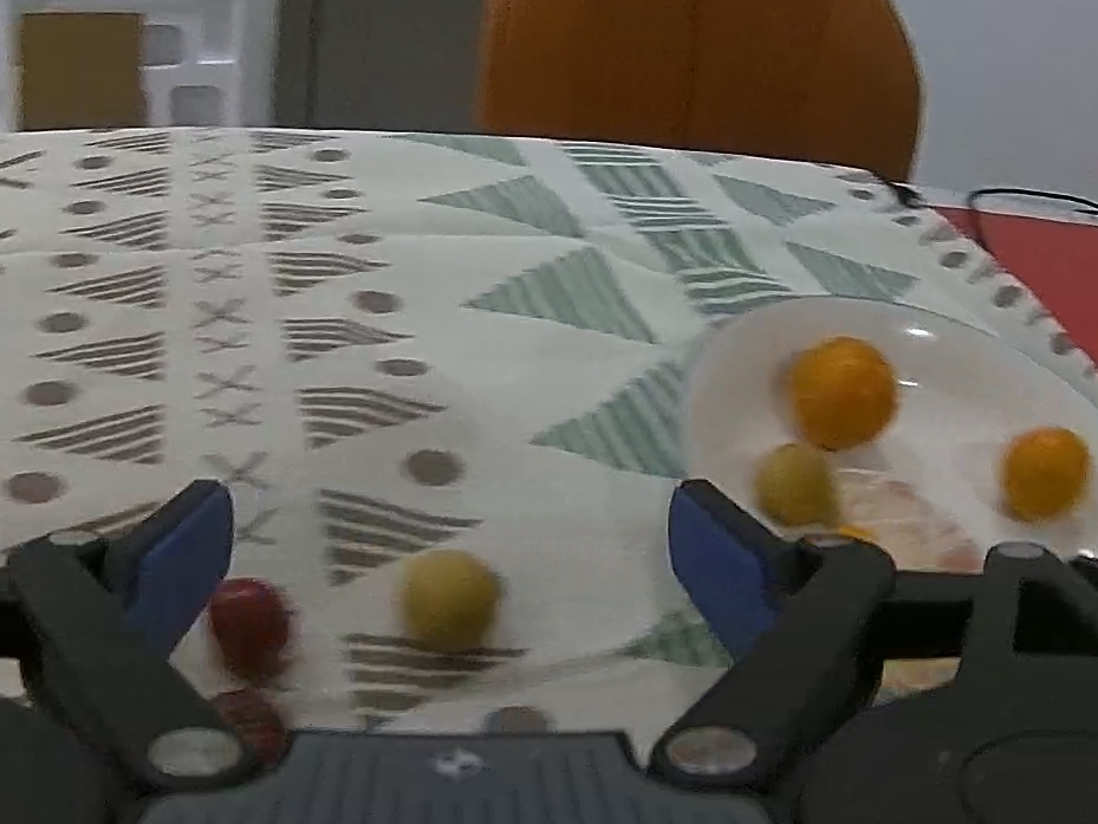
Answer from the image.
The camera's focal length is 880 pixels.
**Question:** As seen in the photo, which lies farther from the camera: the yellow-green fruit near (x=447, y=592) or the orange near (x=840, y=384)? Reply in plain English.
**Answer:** the orange

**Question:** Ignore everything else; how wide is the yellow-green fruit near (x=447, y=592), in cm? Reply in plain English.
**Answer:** It's about 2.6 centimetres across.

